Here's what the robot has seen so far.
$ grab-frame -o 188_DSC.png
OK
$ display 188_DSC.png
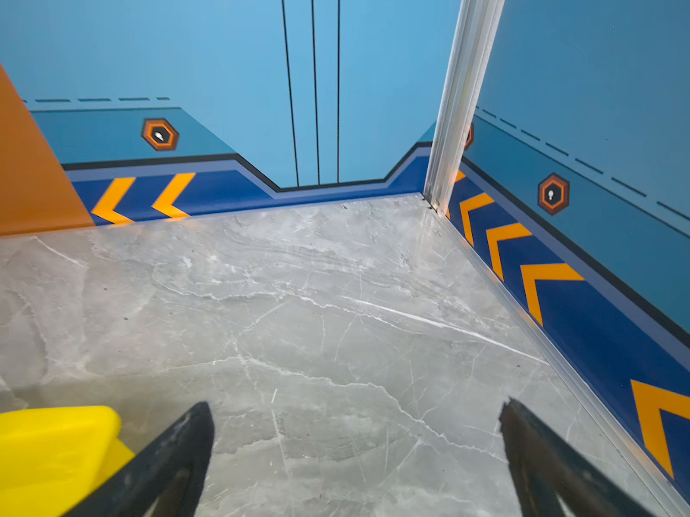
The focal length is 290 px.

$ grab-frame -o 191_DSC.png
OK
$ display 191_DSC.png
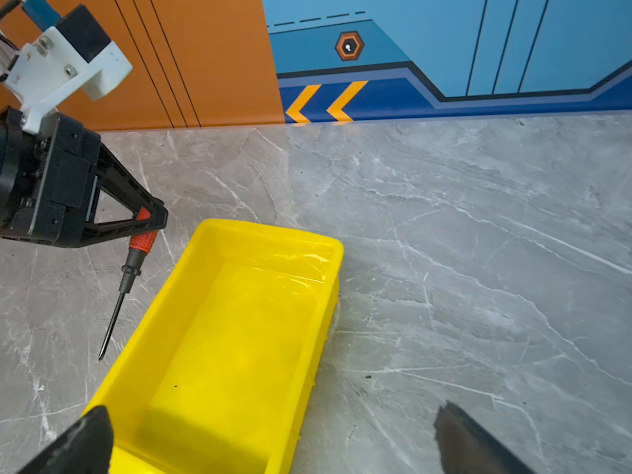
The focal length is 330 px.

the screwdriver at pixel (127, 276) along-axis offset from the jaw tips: 0.156 m
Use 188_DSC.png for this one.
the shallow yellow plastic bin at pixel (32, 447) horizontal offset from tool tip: left: 0.193 m
